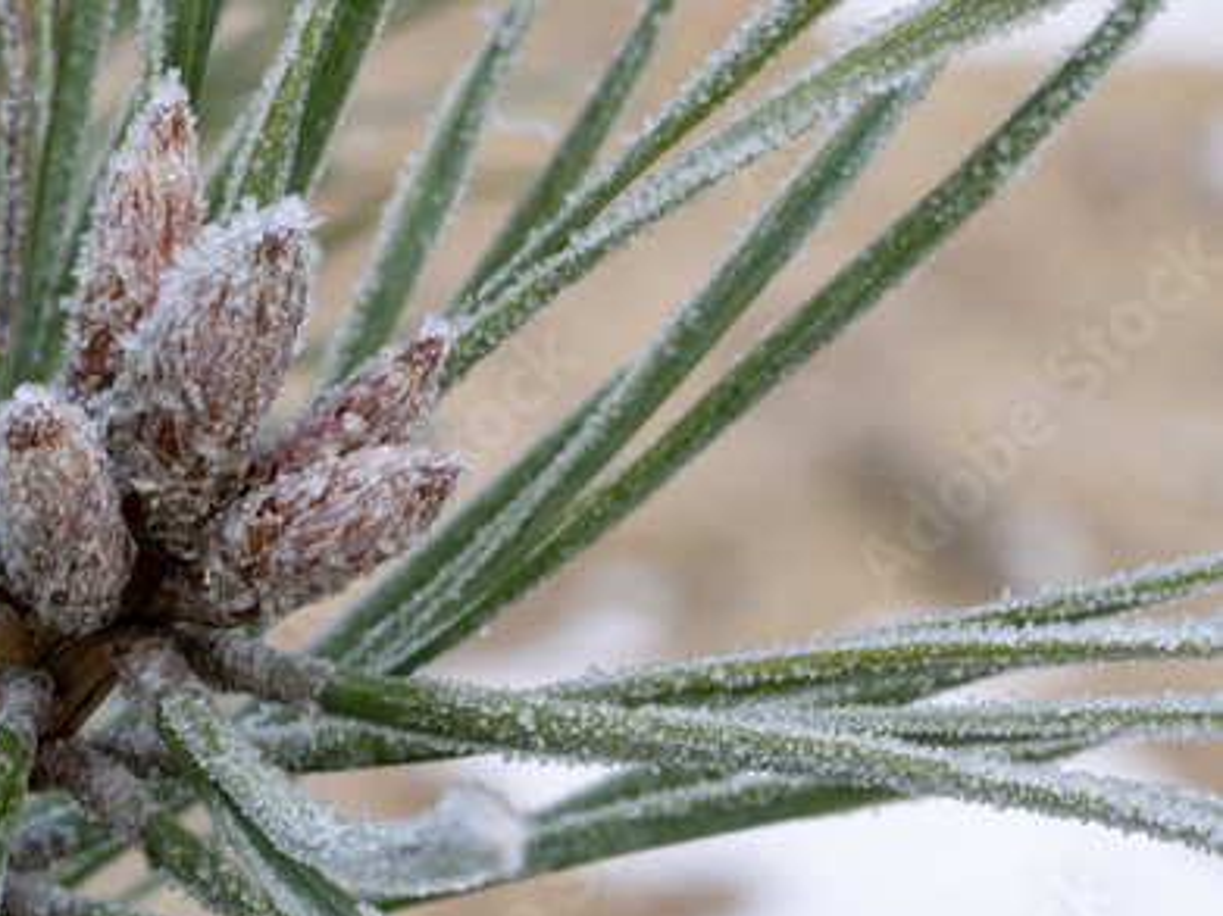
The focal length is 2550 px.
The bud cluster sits 8cm from the camera.
